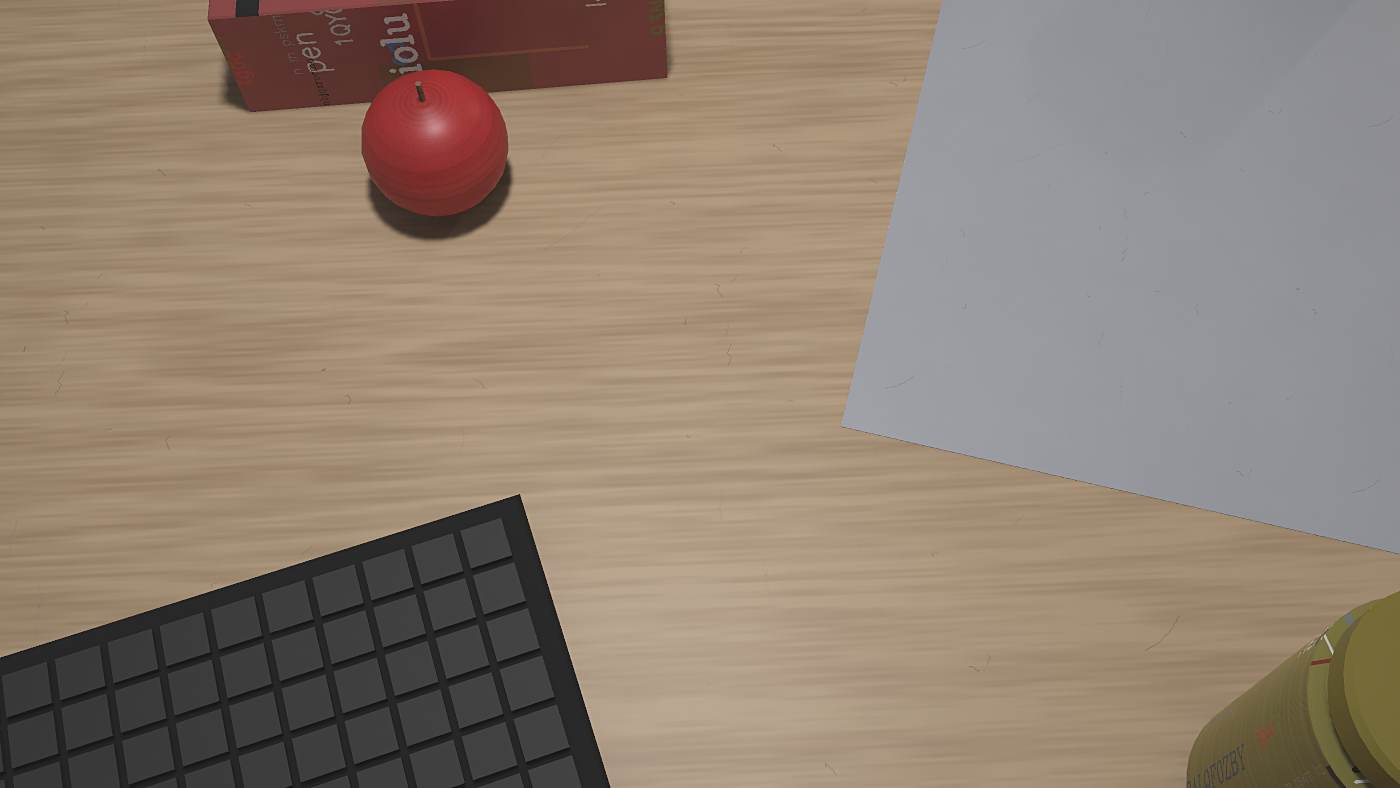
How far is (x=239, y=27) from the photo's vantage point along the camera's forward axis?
0.586 metres

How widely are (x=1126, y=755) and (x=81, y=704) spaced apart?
377 mm

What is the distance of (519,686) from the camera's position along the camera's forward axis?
49.2cm

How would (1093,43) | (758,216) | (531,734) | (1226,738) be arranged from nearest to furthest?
(1226,738) < (531,734) < (758,216) < (1093,43)

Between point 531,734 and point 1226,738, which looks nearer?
point 1226,738

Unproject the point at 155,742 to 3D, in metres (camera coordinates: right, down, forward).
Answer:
(-0.192, 0.123, 0.484)

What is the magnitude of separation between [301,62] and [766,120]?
0.690 feet

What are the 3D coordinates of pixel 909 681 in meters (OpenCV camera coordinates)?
(0.078, 0.107, 0.509)

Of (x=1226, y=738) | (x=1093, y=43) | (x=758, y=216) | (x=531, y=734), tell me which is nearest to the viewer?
(x=1226, y=738)

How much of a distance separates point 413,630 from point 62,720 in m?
0.128

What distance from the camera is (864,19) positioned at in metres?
0.659

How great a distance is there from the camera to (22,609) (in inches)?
20.66

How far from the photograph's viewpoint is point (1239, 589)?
0.524 metres

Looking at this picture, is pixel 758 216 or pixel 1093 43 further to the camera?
pixel 1093 43

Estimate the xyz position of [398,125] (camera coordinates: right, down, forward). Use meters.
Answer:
(-0.124, -0.110, 0.562)

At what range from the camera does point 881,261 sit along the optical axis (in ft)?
1.950

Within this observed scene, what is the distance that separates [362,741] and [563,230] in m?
0.236

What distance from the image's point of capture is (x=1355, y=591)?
20.62 inches

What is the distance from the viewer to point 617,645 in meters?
0.516

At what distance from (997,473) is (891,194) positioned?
141 mm

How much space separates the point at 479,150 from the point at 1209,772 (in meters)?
0.366

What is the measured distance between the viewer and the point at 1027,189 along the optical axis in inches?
24.06
